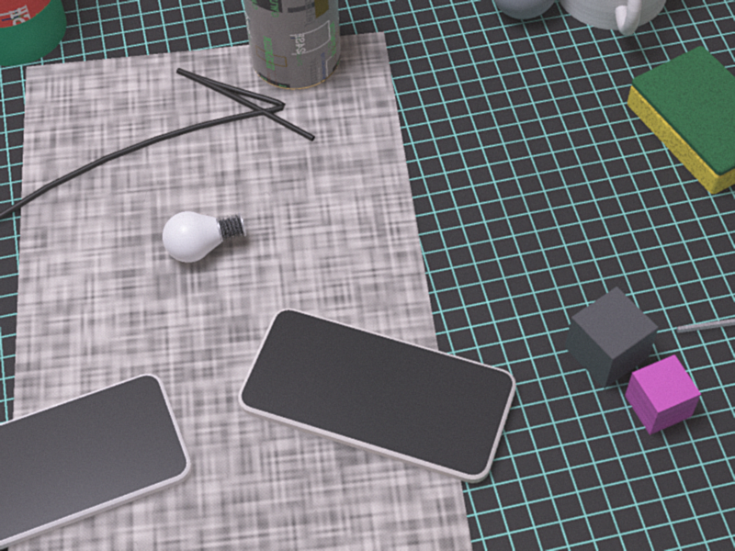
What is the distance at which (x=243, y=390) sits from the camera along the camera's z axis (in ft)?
2.604

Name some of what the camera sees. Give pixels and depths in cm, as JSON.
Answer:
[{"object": "phone", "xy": [378, 394], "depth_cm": 79.1}]

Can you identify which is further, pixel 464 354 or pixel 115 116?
pixel 115 116

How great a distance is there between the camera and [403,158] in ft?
2.960

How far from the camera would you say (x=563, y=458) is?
776 millimetres

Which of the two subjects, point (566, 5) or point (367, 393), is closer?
point (367, 393)

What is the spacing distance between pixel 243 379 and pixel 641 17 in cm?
41.4

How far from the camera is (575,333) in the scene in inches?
31.28

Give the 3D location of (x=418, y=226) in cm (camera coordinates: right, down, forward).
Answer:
(3.4, -3.3, 87.2)

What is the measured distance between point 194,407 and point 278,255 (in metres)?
0.123

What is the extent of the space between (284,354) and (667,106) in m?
0.319

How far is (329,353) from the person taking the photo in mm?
807

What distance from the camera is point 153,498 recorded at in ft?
2.508

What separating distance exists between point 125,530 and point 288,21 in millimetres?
355

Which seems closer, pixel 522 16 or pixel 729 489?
pixel 729 489

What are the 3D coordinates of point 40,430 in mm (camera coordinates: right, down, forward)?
(-198, 94, 781)

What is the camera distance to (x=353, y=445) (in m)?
0.777

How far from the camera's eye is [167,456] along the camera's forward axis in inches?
30.31
